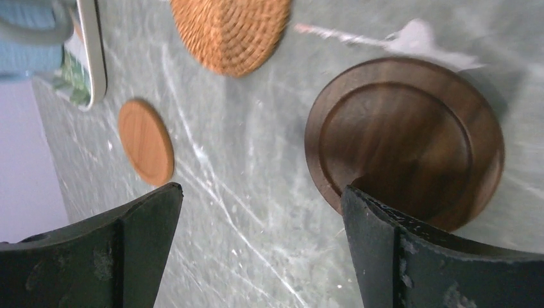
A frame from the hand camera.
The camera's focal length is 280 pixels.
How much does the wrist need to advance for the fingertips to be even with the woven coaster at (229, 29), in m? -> About 0.085 metres, forward only.
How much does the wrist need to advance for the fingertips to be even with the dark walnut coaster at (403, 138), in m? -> About 0.006 metres, forward only.
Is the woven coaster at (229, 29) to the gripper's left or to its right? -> The woven coaster at (229, 29)? left.
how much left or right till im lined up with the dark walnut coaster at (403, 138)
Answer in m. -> 0.066 metres right, more or less.
